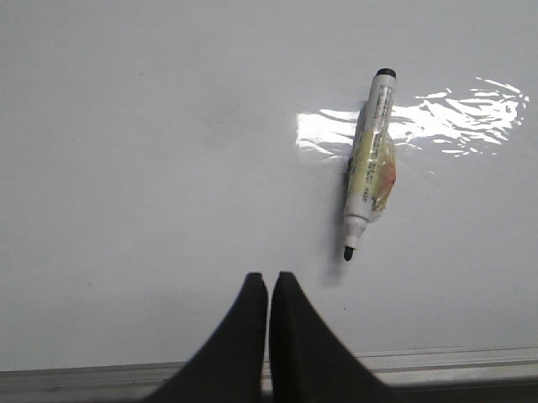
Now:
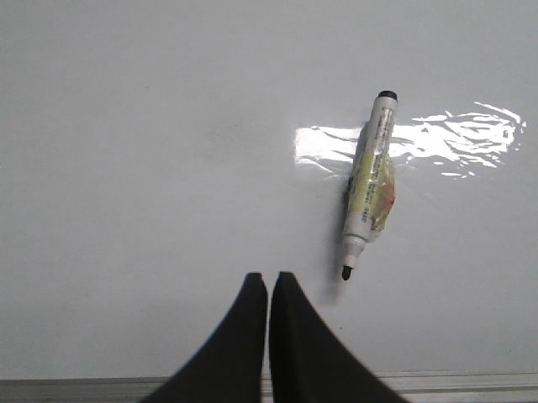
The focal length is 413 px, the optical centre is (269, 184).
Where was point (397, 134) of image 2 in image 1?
[397, 113]
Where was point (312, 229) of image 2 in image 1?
[313, 212]
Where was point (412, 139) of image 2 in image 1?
[412, 118]
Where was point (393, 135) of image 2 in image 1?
[393, 114]
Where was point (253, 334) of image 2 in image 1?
on the gripper
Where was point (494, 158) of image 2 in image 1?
[496, 133]
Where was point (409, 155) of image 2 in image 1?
[410, 134]
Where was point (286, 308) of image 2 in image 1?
on the gripper
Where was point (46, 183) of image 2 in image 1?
[46, 175]
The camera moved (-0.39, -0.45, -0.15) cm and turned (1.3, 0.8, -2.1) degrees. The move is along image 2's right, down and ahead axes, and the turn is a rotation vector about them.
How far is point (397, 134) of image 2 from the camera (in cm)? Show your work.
In image 1: (397, 113)
Lens distortion: small
Corrected for the turn = (397, 113) rotated by (-1.3, -0.8, 2.1) degrees = (393, 127)
Shift in y = 127 - 134 = -7 px, too small to triangulate
Depth ≈ 29.2 cm
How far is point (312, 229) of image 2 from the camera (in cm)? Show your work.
In image 1: (313, 212)
Lens distortion: small
Corrected for the turn = (313, 212) rotated by (-1.3, -0.8, 2.1) degrees = (306, 223)
Shift in x = 306 - 312 = -6 px, too small to triangulate
Depth ≈ 26.7 cm
